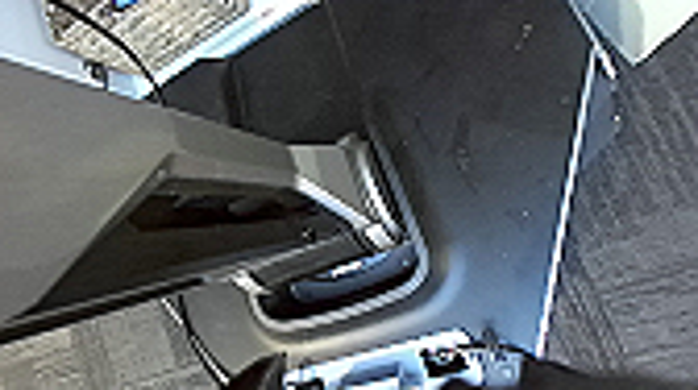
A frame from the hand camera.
Tell me how far into the scene pixel (276, 105) sits, measured from the camera.
20.5 in
Estimate the depth separation of pixel (272, 313) relative to pixel (60, 213).
12.8 in
Estimate the distance from the camera to pixel (500, 284).
13.9 in
Can you tell how far pixel (284, 325) is from the camera?
16.2 in
